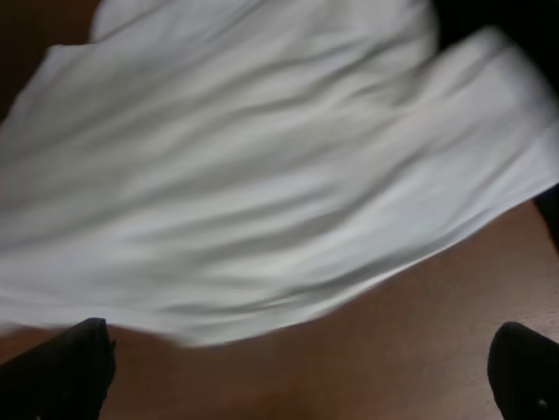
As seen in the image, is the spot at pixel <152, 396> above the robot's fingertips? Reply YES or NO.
NO.
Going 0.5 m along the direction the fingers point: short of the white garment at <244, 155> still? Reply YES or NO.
NO
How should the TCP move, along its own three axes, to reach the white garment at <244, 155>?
Go 0.053 m left, 0.053 m down and 0.282 m forward.
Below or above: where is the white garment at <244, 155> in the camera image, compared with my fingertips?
The white garment at <244, 155> appears above the fingertips in the camera image.
